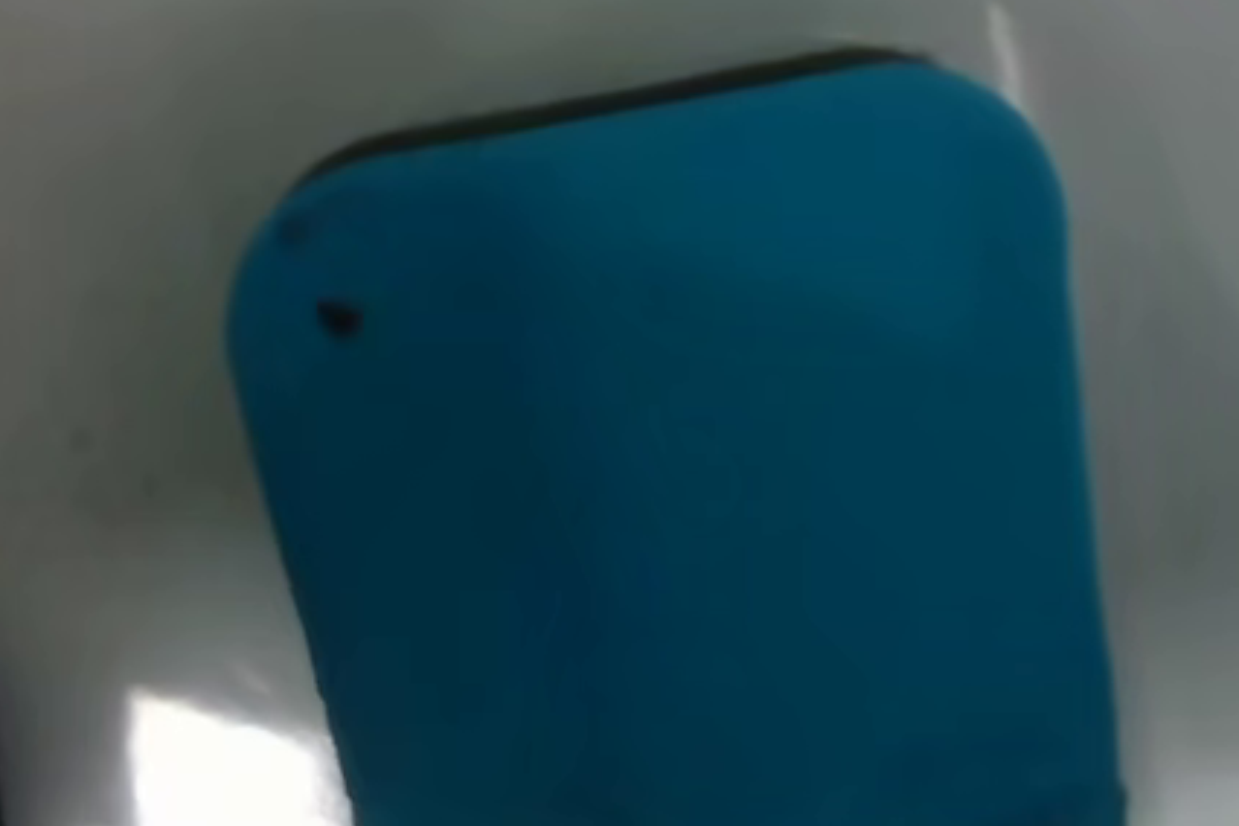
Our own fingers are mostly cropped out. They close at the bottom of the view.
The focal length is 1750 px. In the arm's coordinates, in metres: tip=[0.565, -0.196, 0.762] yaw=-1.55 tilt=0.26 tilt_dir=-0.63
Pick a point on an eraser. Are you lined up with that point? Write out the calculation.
Eraser: at (693, 527)
Spot straight below the gripper: (751, 815)
Error right in the image ≈ -0.006 m
Error up in the image ≈ 0.023 m
Image right, in the arm's axes = (cos(yaw), sin(yaw)) = (cos(-1.55), sin(-1.55)) = (0.021, -1.000)
Image up, in the arm's axes = (-sin(yaw), cos(yaw)) = (1.000, 0.021)
Move = error right × image right + error up × image up = -0.006 × (0.021, -1.000) + 0.023 × (1.000, 0.021) = (0.023, 0.006) m
Goal = tip + move = (0.565, -0.196) + (0.023, 0.006) = (0.588, -0.190) m
Distance to move = √(0.023² + 0.006²) = 0.024 m
Lined up (within 0.02 m)? 0.024 ≥ 0.02, so no
